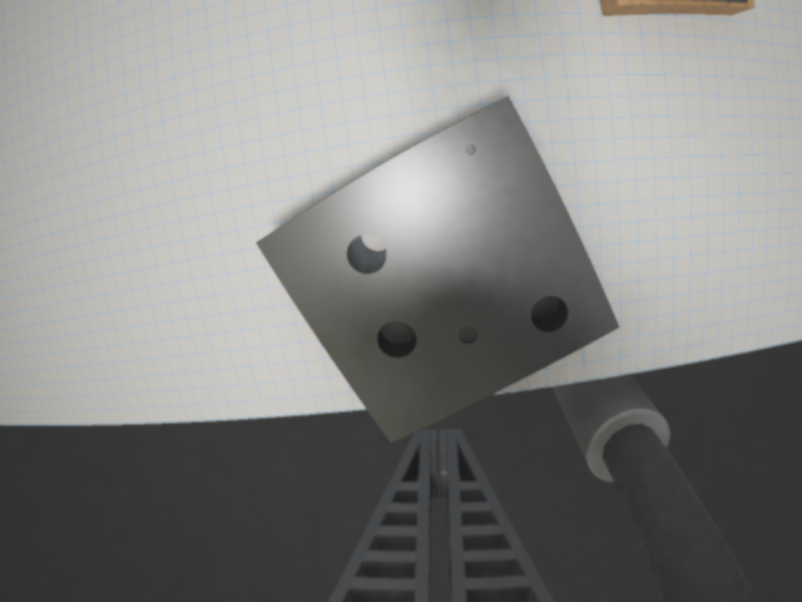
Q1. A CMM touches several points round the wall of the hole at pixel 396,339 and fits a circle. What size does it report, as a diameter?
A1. About 1.1 in

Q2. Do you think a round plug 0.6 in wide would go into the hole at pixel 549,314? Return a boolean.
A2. True

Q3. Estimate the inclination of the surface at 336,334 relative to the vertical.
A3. About 90 degrees

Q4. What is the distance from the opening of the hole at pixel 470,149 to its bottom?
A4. About 0.3 in

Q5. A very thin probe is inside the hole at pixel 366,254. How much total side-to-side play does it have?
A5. About 1.1 in

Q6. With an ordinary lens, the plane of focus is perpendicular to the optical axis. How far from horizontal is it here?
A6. About 18 degrees

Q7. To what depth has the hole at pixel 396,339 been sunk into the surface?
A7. About 1.0 in

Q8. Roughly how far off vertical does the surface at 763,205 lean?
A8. About 90 degrees

